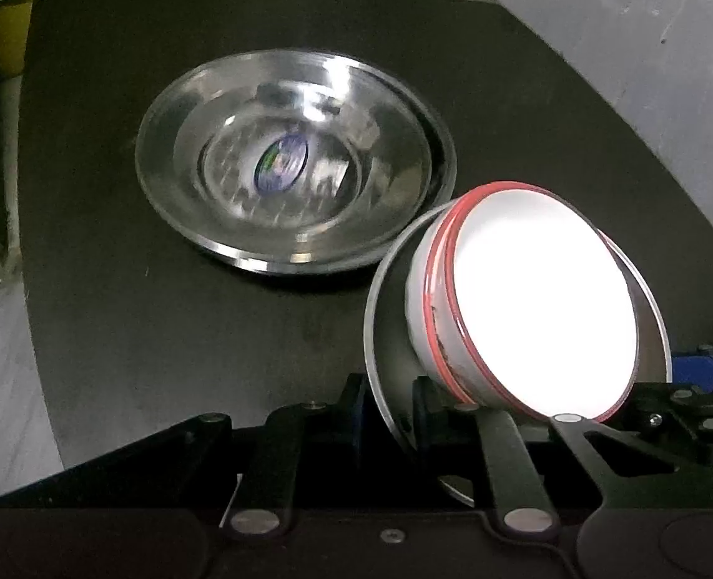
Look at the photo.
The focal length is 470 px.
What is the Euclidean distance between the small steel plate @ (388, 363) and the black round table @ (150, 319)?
Around 13.1 cm.
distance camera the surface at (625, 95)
36.1 cm, roughly.
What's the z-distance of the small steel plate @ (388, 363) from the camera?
13.8 cm from the camera.
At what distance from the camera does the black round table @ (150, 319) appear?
Close to 21.0 cm.
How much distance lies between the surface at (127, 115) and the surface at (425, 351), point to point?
About 25.9 cm.
